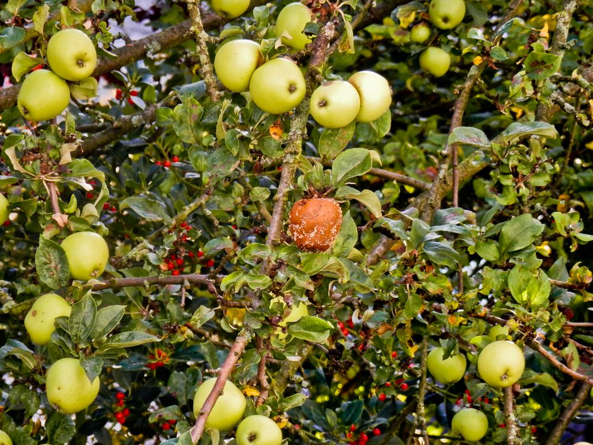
From this photo, how wide is the green apple seen at [277, 86]?
(a) 0.07 meters
(b) 0.04 meters

(a) 0.07 meters

Guess the length of the green leaf seen at [127, 340].
(a) 0.08 meters
(b) 0.12 meters
(c) 0.05 meters

(a) 0.08 meters

the yellow-green apple seen at [70, 386] broader than 0.053 meters
(a) Yes
(b) No

(a) Yes

how far between the green apple seen at [277, 86] and the green leaf seen at [127, 340]
(a) 1.67 meters
(b) 0.37 meters
(c) 0.79 meters

(b) 0.37 meters

